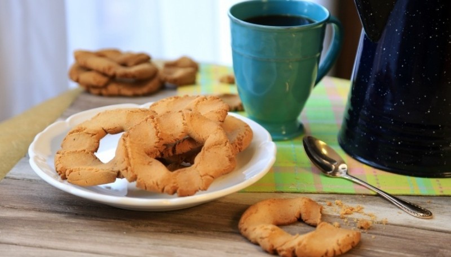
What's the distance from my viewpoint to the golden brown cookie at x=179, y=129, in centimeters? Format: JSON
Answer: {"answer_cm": 64.3}
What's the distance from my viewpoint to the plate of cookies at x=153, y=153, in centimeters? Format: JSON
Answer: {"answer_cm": 63.3}
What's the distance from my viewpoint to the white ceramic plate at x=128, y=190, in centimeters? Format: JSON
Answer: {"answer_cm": 64.8}
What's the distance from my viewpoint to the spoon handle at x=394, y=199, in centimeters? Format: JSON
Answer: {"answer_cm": 65.9}
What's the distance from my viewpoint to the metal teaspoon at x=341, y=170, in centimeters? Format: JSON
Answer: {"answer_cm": 70.4}
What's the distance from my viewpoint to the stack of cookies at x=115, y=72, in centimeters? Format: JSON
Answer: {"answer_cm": 86.0}
